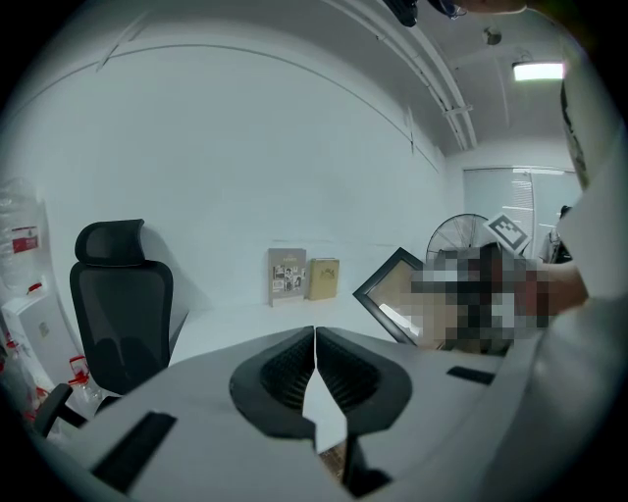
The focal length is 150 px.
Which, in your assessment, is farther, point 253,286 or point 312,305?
point 312,305

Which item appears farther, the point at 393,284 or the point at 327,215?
the point at 327,215

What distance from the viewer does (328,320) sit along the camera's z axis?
0.616 meters

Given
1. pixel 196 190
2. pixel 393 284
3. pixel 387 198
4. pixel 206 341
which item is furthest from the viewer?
pixel 387 198

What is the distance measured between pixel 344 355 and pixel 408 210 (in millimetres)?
1523

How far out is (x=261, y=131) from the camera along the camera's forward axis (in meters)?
0.568

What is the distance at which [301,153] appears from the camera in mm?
680

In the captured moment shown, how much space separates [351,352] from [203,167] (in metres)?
0.753

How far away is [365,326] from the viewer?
0.577 m

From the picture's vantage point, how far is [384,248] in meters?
1.090

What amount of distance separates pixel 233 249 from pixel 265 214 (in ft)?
0.698

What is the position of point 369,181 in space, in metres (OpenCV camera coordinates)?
(0.386, -0.482, 0.931)

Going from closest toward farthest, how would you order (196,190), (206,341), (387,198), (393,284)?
(393,284) → (206,341) → (196,190) → (387,198)

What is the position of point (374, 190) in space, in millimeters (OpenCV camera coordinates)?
(432, -433, 964)

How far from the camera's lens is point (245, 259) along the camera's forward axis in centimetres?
63.0

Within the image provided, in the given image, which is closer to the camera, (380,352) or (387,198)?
(380,352)

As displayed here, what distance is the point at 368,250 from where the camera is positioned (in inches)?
39.38

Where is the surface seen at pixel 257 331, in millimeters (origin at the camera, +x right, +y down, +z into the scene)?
(-208, 300, 495)

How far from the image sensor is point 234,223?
58.5 cm

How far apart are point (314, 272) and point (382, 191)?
31.33 inches

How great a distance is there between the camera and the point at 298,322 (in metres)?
0.589

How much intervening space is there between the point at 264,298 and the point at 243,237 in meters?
0.310

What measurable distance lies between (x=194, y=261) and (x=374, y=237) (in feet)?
3.496
